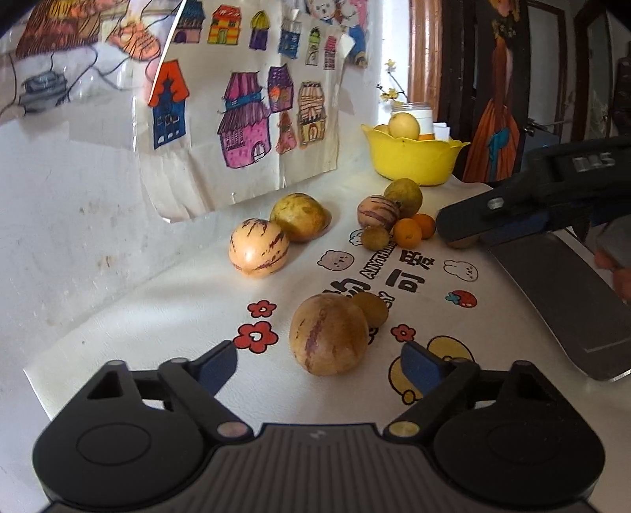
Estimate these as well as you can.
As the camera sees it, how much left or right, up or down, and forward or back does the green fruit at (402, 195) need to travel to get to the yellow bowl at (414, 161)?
Right by 6.2 cm, then up by 9.8 cm, then forward by 11.7 cm
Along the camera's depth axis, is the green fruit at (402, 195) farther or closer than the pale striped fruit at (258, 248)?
Farther
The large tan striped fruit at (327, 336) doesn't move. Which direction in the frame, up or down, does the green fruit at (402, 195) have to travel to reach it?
Down
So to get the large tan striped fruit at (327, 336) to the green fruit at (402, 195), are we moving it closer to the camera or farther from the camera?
Farther
